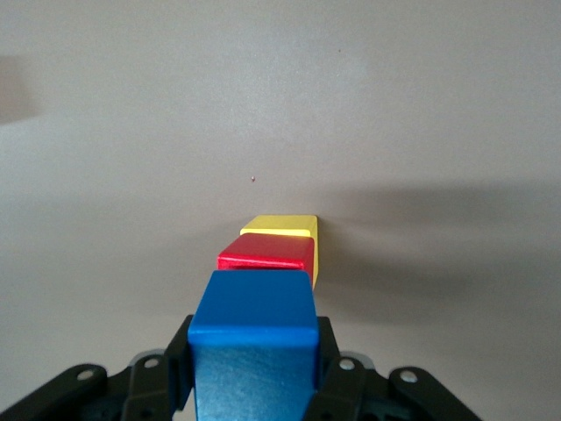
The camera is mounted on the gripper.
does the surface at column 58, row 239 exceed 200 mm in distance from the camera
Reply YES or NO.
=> YES
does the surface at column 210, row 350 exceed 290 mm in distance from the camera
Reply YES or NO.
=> NO
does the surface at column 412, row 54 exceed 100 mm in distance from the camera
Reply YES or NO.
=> YES
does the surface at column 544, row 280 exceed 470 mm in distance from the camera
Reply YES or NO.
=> NO
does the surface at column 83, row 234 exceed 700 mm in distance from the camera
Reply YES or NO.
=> NO
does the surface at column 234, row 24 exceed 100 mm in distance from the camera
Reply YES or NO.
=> YES
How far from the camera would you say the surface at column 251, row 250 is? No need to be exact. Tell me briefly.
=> Its depth is about 191 mm.
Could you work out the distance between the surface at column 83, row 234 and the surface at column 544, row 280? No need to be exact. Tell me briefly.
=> It's about 388 mm.
